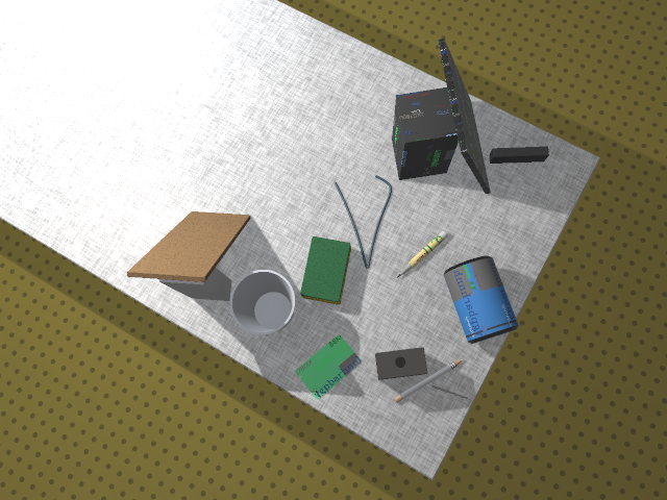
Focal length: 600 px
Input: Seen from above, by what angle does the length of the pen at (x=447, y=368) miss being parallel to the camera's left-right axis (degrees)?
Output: 30
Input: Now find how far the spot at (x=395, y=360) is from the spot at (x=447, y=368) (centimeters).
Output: 9
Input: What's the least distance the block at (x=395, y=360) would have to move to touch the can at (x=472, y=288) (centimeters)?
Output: 6
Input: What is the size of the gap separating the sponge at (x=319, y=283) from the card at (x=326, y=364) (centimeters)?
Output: 4
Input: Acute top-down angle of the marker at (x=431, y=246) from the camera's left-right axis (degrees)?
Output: 42
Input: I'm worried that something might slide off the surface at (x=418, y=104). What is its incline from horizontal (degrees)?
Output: 0
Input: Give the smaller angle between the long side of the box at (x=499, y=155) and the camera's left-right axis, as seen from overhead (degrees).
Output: 1
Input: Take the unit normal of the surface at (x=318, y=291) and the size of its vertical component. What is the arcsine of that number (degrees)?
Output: 89
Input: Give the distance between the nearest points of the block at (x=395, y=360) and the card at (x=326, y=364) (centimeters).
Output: 2
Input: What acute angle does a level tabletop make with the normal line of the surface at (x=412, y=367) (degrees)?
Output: 90
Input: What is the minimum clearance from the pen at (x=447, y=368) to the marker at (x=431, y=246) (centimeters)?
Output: 15
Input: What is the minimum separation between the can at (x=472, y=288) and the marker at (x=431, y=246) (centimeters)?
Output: 4
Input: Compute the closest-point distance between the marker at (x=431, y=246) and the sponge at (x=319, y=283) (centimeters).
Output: 8
